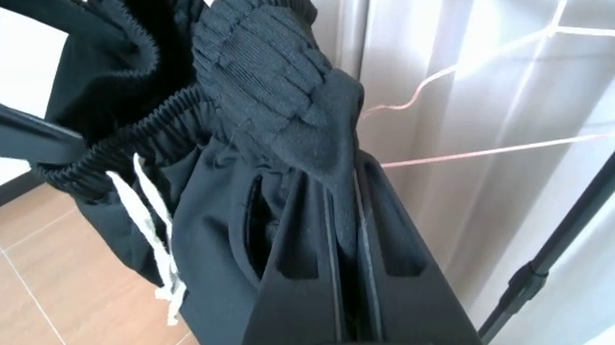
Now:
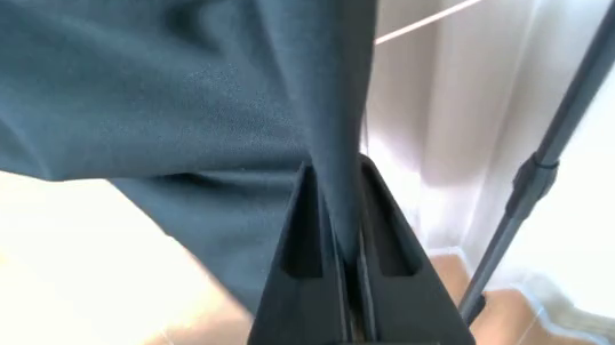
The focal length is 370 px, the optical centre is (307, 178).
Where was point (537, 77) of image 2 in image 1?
[502, 181]
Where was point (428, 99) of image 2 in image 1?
[404, 187]
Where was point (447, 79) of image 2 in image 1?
[426, 175]
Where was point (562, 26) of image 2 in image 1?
[525, 147]
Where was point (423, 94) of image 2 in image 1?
[400, 182]
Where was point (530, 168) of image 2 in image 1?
[526, 274]
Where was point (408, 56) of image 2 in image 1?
[391, 150]
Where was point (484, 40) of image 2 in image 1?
[460, 148]
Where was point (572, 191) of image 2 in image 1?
hidden
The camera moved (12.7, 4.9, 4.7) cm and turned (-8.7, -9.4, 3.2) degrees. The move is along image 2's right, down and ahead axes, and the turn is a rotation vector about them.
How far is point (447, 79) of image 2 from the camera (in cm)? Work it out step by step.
Same point in image 1: (426, 175)
Lens distortion: small
Without the rotation = (426, 175) rotated by (8.7, 9.4, -3.2) degrees = (498, 107)
Shift in x = 498 - 447 = 51 px
Pixels from centre = 498 - 307 = 191 px
Depth = (focal length * move right - pixels from centre * move ahead) / shift = (370 * 12.7 - 191 * 4.7) / 51 = (4699 - 897.7) / 51 = 3801.3 / 51 = 74.5 cm
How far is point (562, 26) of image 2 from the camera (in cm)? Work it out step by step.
Same point in image 1: (525, 147)
Lens distortion: too large to triangulate
Depth by eye ~ 57.0 cm
